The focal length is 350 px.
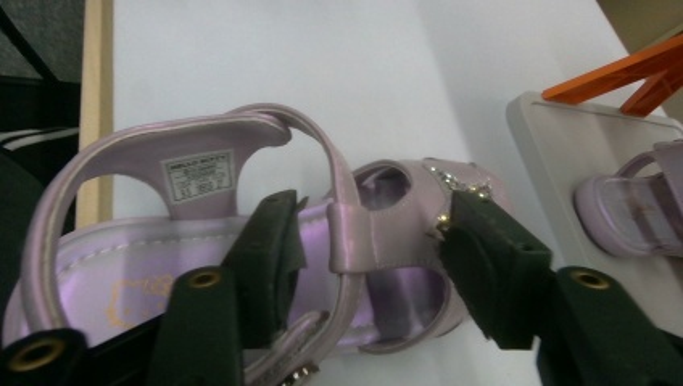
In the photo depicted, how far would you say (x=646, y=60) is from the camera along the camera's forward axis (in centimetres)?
22.6

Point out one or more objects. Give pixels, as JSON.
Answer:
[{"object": "glittery star", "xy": [456, 184]}]

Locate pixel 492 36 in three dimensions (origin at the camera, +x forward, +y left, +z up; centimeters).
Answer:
(28.4, -12.3, 12.8)

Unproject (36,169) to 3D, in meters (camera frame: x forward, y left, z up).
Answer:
(0.231, 0.202, 0.015)

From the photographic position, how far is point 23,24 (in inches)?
29.95

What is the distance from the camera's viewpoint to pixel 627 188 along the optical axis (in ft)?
0.72

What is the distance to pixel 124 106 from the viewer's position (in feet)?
0.45

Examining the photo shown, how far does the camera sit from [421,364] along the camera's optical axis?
0.15m

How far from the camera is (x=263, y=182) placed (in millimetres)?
151

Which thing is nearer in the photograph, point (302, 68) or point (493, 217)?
point (493, 217)

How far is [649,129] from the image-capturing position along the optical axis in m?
0.32

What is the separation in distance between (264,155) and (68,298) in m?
0.09

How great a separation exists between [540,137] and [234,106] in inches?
7.63

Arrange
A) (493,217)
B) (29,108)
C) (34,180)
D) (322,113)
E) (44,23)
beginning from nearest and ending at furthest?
(493,217)
(322,113)
(34,180)
(29,108)
(44,23)

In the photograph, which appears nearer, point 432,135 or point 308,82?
point 308,82

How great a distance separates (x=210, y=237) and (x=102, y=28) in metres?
0.11

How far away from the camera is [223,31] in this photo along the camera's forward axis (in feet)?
0.57

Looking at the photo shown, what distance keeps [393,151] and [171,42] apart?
0.391ft
